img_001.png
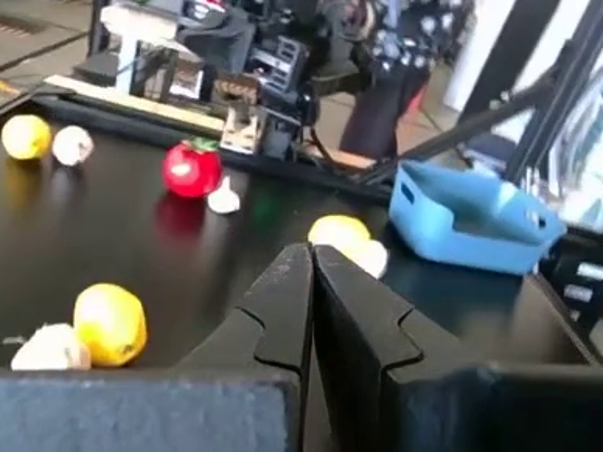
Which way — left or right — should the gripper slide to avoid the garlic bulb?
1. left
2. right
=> 2. right
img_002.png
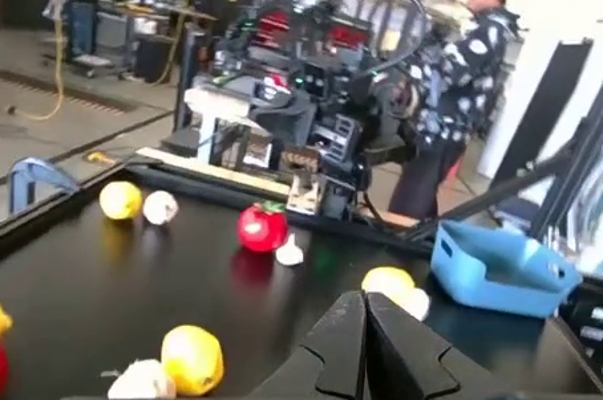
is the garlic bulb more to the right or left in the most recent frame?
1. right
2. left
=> 2. left
